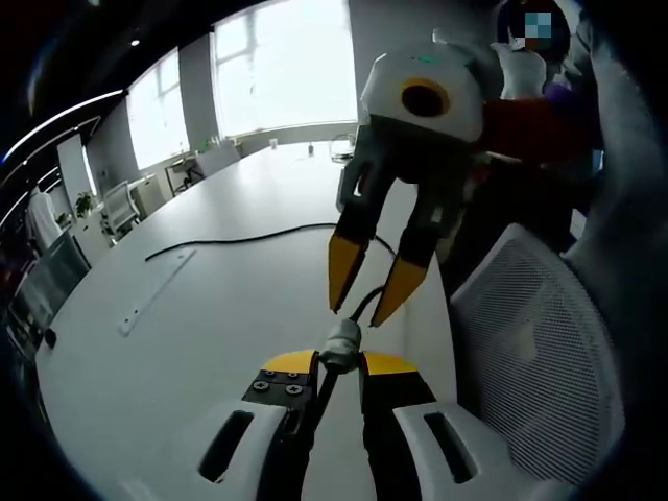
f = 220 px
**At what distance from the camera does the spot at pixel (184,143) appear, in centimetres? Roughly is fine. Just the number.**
262

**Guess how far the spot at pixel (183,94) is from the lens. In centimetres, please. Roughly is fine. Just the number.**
209

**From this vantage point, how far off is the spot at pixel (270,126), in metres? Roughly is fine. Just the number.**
2.28

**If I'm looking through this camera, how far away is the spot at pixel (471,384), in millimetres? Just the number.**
209

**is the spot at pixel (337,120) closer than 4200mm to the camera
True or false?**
true

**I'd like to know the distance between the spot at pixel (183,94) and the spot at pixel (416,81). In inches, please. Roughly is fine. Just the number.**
154

